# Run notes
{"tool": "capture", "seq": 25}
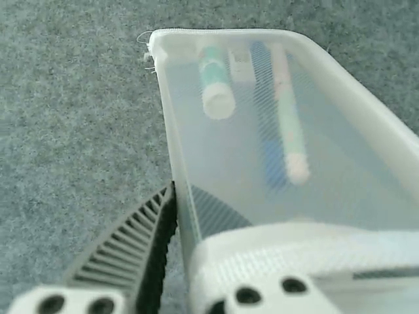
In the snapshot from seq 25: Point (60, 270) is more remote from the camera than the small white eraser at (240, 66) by 3.4 cm.
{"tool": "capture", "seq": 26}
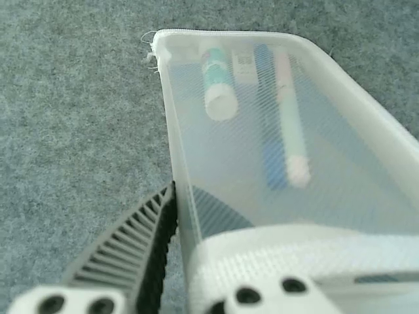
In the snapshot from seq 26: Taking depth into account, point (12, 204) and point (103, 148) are 8.5 cm apart.
